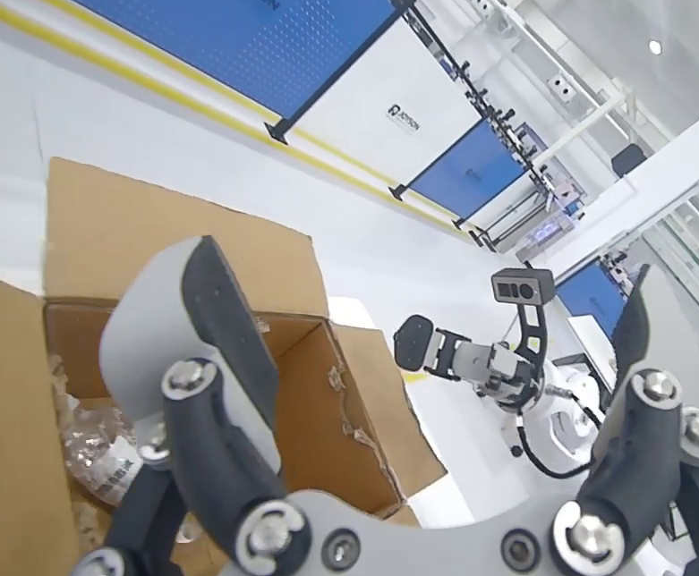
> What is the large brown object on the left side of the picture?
An open cardboard box.
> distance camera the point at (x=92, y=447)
The point at (x=92, y=447) lies at roughly 0.46 metres from the camera.
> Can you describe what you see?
Between my gripper's fingers I see an open cardboard box with a clear plastic-looking item inside, another robot arm to the right, and blue and white partition panels across a white floor.
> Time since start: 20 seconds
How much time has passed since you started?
20 seconds.
